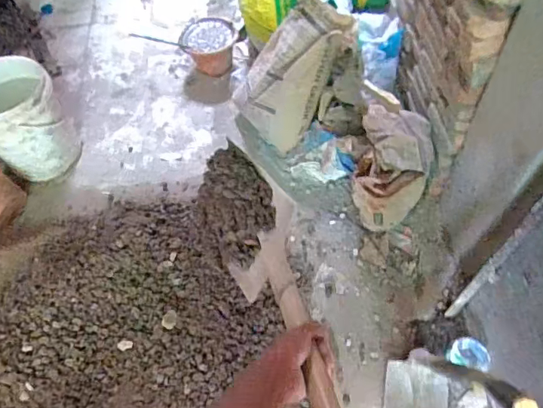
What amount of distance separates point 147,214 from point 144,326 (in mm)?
390

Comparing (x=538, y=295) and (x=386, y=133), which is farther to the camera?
(x=386, y=133)

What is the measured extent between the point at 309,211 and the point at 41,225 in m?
0.901

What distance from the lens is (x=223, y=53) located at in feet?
6.305

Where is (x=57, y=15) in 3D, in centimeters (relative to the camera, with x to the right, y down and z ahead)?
(-97.9, -86.4, 218.2)

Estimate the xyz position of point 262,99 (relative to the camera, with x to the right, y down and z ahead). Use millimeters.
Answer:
(-32, -360, 1621)

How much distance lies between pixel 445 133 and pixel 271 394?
866mm

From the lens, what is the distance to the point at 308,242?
1528 mm

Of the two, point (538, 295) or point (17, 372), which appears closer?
point (538, 295)

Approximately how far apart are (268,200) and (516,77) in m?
0.615

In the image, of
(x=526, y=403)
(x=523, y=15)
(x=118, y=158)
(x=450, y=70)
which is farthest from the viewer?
(x=118, y=158)

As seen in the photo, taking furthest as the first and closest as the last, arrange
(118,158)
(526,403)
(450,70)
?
1. (118,158)
2. (450,70)
3. (526,403)

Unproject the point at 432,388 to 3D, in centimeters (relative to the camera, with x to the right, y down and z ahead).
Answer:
(43.6, 50.0, 126.4)

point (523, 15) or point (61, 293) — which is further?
point (61, 293)

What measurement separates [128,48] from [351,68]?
40.55 inches

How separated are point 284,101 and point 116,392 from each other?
1.028m

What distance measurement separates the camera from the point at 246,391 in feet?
4.066

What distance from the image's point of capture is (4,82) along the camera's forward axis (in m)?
1.472

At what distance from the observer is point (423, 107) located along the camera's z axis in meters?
1.469

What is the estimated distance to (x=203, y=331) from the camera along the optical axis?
4.252 feet

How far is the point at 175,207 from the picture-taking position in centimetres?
159.0

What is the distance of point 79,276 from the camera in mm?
1403

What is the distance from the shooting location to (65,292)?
4.512ft
